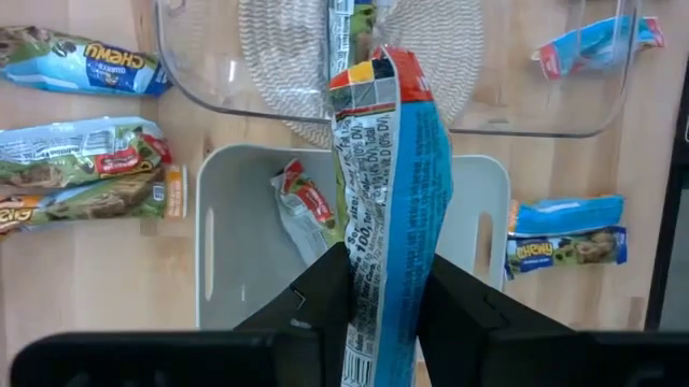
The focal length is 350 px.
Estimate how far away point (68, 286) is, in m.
0.254
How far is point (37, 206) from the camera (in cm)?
22.2
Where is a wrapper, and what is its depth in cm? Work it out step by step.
Pixel: (379, 273)
Endpoints: (348, 219), (444, 215)
Size in the image = √((444 - 348)² + (219 - 215)²) = 96 px
Real size ≈ 2.2 cm
Depth = focal length · real size / size in the image = 350 · 2.2 / 96 = 8.0 cm
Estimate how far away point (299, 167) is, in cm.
26.0
